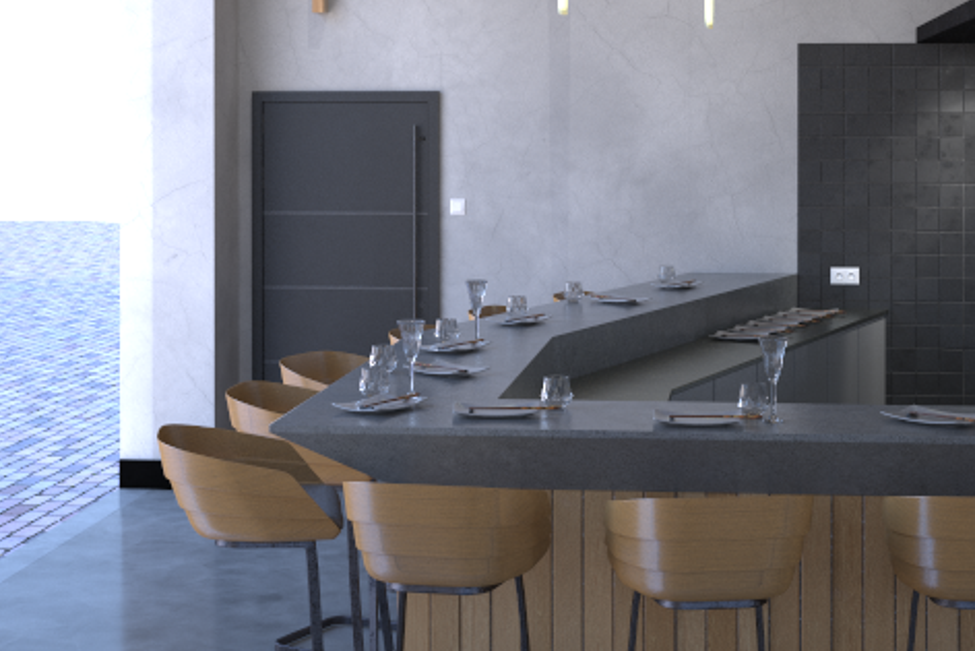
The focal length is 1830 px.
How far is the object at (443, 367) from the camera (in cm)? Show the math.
Opposite edges: (412, 363), (484, 372)
True span ≈ 23.3 cm
Span in the image = √((484 − 412)² + (372 − 363)²) = 73 px
Distance = focal length × true span ÷ span in the image = 1830 × 23.3 ÷ 73 = 584.1 cm
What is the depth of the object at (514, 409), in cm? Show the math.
Opposite edges: (453, 409), (562, 409)
True span ≈ 30.2 cm
Span in the image = 562 − 453 = 109 px
Distance = focal length × true span ÷ span in the image = 1830 × 30.2 ÷ 109 = 507.0 cm
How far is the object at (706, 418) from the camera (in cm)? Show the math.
Opposite edges: (653, 418), (746, 420)
True span ≈ 25.0 cm
Span in the image = √((746 − 653)² + (420 − 418)²) = 93 px
Distance = focal length × true span ÷ span in the image = 1830 × 25.0 ÷ 93 = 491.9 cm
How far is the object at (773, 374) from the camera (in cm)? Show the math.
Opposite edges: (772, 334), (775, 421)
True span ≈ 23.7 cm
Span in the image = √((775 − 772)² + (421 − 334)²) = 87 px
Distance = focal length × true span ÷ span in the image = 1830 × 23.7 ÷ 87 = 498.5 cm
